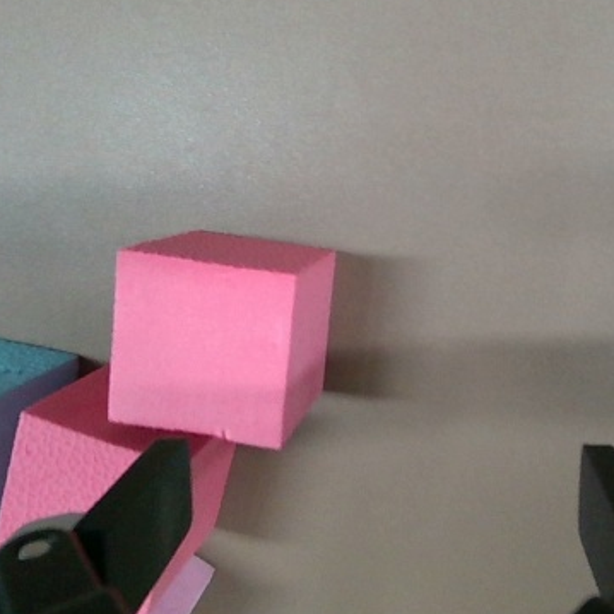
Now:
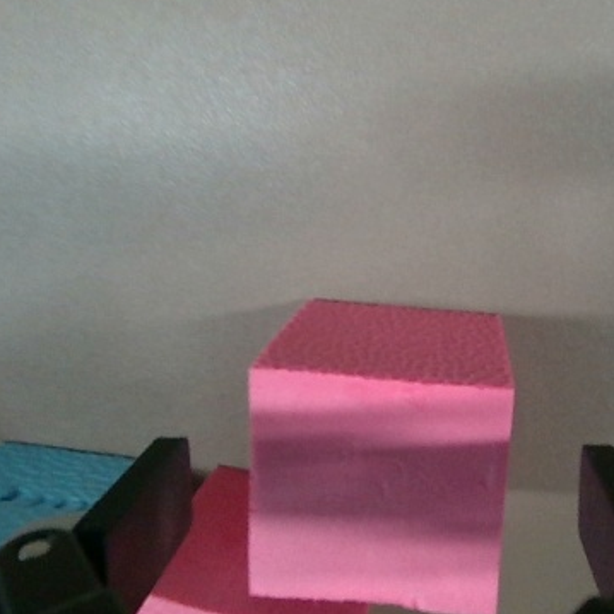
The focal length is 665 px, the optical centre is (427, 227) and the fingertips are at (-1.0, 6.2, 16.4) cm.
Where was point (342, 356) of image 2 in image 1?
[189, 251]
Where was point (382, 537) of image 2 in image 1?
[202, 381]
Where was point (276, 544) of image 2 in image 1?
[128, 383]
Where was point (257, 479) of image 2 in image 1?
[118, 332]
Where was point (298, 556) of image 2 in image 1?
[143, 393]
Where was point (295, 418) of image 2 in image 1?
[146, 287]
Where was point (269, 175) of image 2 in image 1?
[183, 143]
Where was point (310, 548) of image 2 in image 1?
[152, 386]
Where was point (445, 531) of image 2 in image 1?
[247, 378]
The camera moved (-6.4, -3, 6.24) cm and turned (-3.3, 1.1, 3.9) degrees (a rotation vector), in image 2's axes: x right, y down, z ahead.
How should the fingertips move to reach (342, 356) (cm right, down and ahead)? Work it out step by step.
In image 1: (189, 251)
Lens distortion: small
Without the rotation = (189, 251) rotated by (3.3, -1.1, -3.9) degrees = (176, 229)
Shift in x = 176 - 342 = -166 px
Pixels from centre = 176 - 427 = -251 px
Depth = (focal length * move right - pixels from centre * move ahead) / shift = (665 * (-6.4) - (-251) * 6.24) / (-166) = (-4256 - (-1566.24)) / (-166) = -2689.76 / (-166) = 16.2 cm
Right of the camera = (x - centre x) * depth / focal length = (342 - 427) * 16.2 / 665 = -2.1 cm
Down from the camera = (y - centre y) * depth / focal length = (356 - 227) * 16.2 / 665 = 3.1 cm
From the fingertips = (right, down, depth) - fingertips = (-2.1, 3.1, 16.2) - (-1.0, 6.2, 16.4) = (-1.1, -3.1, -0.2) cm
Between the fingers? no
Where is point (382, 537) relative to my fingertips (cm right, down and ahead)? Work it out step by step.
In image 1: (202, 381)
Lens distortion: small
Without the rotation = (202, 381) rotated by (3.3, -1.1, -3.9) degrees = (200, 357)
Shift in x = 200 - 382 = -182 px
Pixels from centre = 200 - 427 = -227 px
Depth = (focal length * move right - pixels from centre * move ahead) / shift = (665 * (-6.4) - (-227) * 6.24) / (-182) = (-4256 - (-1416.48)) / (-182) = -2839.52 / (-182) = 15.6 cm
Right of the camera = (x - centre x) * depth / focal length = (382 - 427) * 15.6 / 665 = -1.1 cm
Down from the camera = (y - centre y) * depth / focal length = (537 - 227) * 15.6 / 665 = 7.3 cm
From the fingertips = (right, down, depth) - fingertips = (-1.1, 7.3, 15.6) - (-1.0, 6.2, 16.4) = (-0.1, 1.1, -0.8) cm
Between the fingers? maybe
